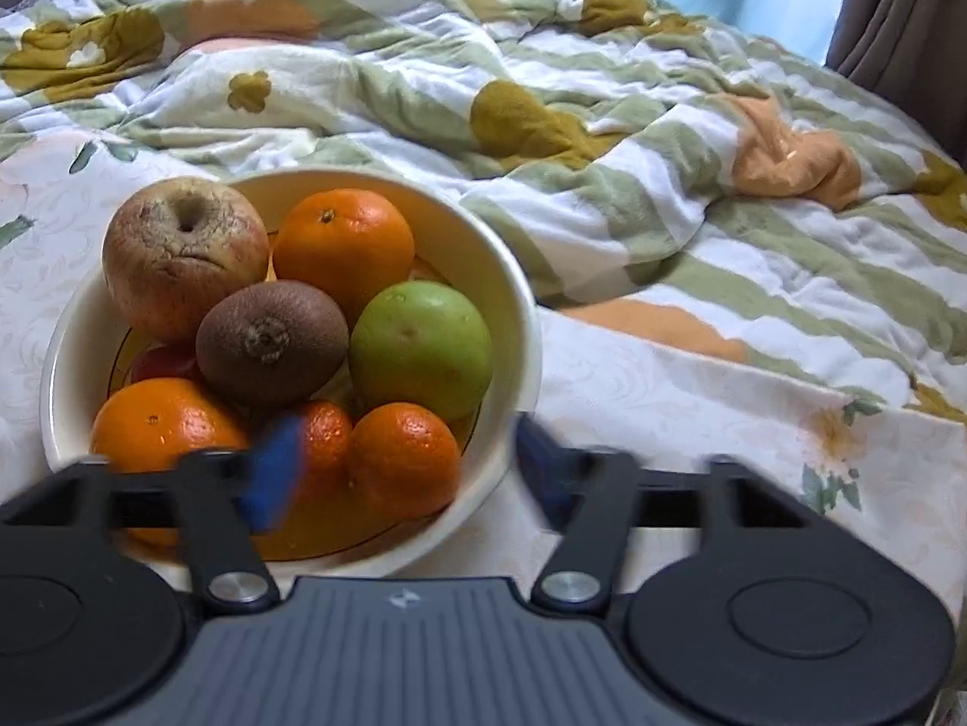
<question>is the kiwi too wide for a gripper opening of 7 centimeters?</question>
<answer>nope</answer>
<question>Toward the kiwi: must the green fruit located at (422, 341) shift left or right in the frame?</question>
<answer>left</answer>
